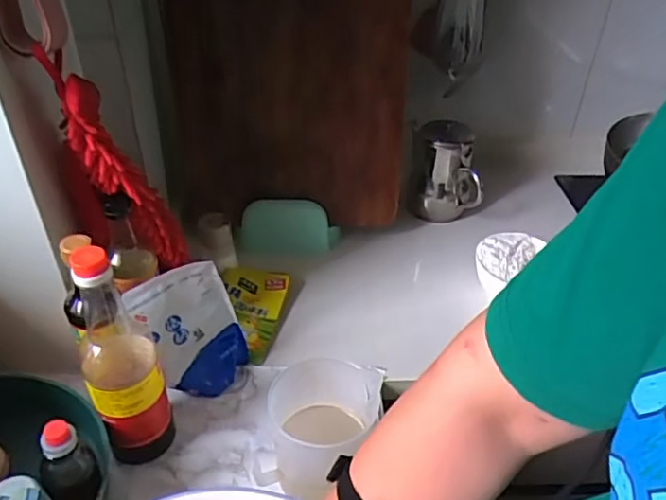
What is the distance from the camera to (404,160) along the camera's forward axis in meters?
1.073

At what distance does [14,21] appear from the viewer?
21.80 inches

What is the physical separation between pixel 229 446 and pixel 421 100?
72.9cm

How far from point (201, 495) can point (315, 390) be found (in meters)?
0.168

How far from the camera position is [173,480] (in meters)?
0.653

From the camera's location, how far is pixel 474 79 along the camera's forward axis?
1.148 meters

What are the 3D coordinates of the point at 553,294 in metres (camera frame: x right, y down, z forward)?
(0.113, 0.023, 0.296)

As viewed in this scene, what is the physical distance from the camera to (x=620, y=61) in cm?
118.4

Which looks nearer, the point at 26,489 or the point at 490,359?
the point at 490,359

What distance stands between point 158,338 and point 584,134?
103.8 cm

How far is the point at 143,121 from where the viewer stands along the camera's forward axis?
33.19 inches

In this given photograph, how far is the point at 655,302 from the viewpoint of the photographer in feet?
0.837

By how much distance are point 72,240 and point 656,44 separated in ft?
3.869

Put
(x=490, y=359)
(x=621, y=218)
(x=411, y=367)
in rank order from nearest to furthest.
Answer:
(x=621, y=218), (x=490, y=359), (x=411, y=367)

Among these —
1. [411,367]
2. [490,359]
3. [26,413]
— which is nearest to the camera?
[490,359]

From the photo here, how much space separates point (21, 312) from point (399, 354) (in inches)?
20.13

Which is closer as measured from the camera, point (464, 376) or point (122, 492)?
point (464, 376)

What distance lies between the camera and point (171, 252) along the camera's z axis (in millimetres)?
741

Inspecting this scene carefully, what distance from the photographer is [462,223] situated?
3.585ft

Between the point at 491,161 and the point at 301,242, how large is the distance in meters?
0.471

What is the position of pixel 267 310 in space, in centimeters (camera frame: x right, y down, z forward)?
(-9.7, 8.9, 85.5)

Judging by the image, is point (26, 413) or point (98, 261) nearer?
point (98, 261)

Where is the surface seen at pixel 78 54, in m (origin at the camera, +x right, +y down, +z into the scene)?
(-0.334, -0.256, 0.755)
